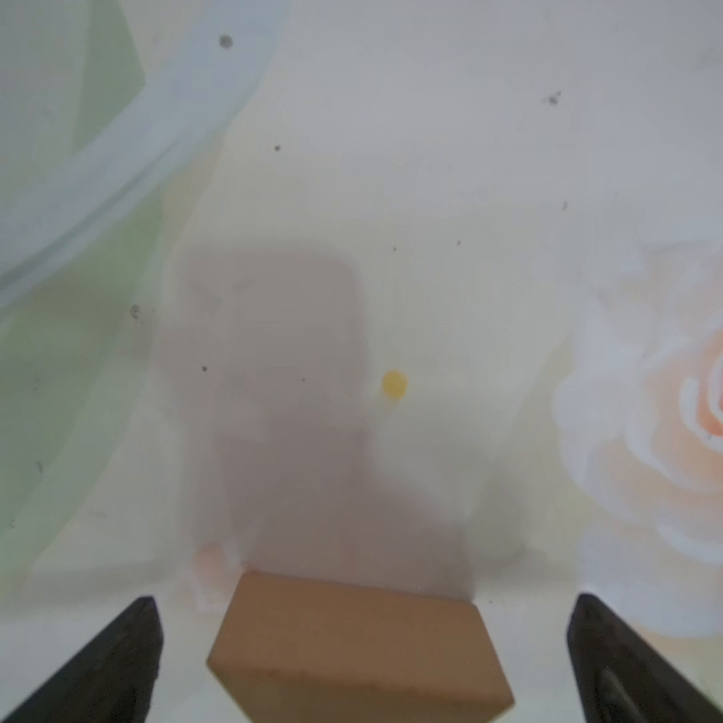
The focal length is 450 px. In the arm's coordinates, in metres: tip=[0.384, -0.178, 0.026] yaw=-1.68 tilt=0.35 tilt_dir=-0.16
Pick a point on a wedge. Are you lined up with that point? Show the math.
Wedge: at (362, 668)
Where the gripper would land: (371, 624)
Offset right in the image ≈ -0.002 m
Offset up in the image ≈ -0.003 m
Image right, in the arm's axes = (cos(yaw), sin(yaw)) = (cos(-1.68), sin(-1.68)) = (-0.109, -0.994)
Image up, in the arm's axes = (-sin(yaw), cos(yaw)) = (0.994, -0.109)
Move = offset right × image right + offset up × image up = -0.002 × (-0.109, -0.994) + (-0.003) × (0.994, -0.109) = (-0.003, 0.002) m
New position = tip + move = (0.384, -0.178) + (-0.003, 0.002) = (0.381, -0.176) m
Length of the move = √((-0.003)² + 0.002²) = 0.004 m
Lined up (within 0.02 m)? 0.004 < 0.02, so yes
